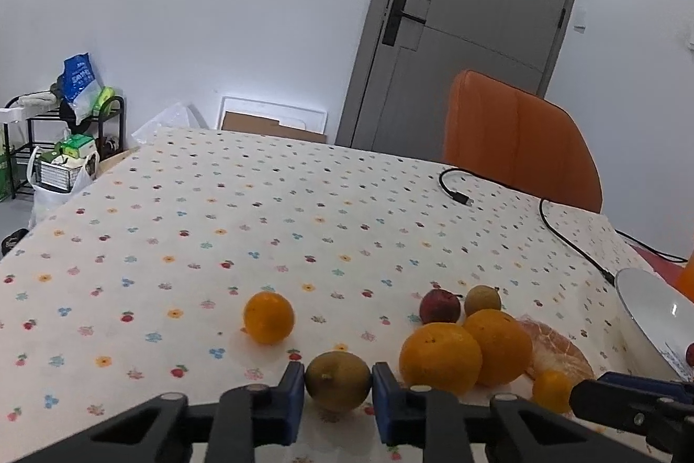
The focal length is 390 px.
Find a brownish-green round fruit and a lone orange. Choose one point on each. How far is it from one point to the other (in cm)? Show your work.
Brownish-green round fruit: at (338, 383), depth ~ 14.1 cm
Lone orange: at (269, 317), depth ~ 18.3 cm
Offset across the image ~ 3.9 cm
Depth offset = 18.3 - 14.1 = 4.2 cm
Total distance = sqrt(offset across the image**2 + depth offset**2) = sqrt(3.9**2 + 4.2**2) = 5.7 cm
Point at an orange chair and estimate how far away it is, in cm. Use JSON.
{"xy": [517, 139], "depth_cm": 67.4}
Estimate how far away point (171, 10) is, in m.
1.253
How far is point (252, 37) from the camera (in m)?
1.373
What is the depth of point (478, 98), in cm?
57.1
